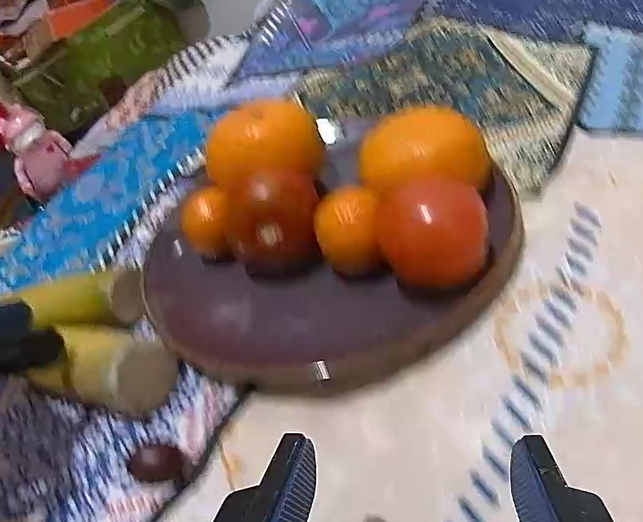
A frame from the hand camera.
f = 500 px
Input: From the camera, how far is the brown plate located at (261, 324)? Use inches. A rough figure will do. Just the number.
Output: 9
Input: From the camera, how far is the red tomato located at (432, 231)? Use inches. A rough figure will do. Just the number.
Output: 7
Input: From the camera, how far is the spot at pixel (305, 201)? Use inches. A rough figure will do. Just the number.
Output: 9
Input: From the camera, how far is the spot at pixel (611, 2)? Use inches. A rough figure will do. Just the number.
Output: 14
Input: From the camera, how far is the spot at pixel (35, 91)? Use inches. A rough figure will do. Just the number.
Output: 57
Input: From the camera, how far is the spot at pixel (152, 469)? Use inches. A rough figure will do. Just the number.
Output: 7
